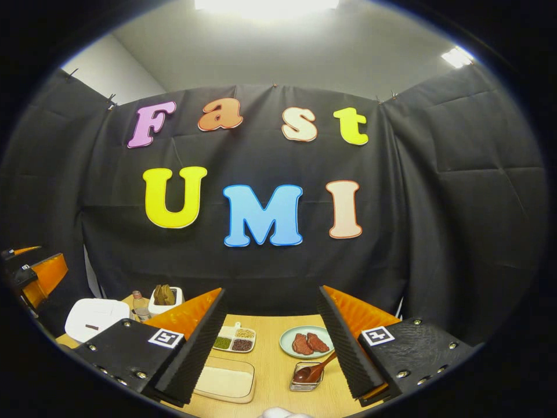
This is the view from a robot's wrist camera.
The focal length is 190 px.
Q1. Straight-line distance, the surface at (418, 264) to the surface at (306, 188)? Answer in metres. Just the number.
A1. 0.697

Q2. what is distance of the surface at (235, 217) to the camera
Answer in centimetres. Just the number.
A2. 80.3

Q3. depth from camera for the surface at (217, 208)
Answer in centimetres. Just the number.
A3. 80.8

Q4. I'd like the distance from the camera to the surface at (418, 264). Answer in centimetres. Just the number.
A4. 67.0

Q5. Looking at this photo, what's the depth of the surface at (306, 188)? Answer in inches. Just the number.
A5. 33.1

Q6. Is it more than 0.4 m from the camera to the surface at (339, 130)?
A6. Yes

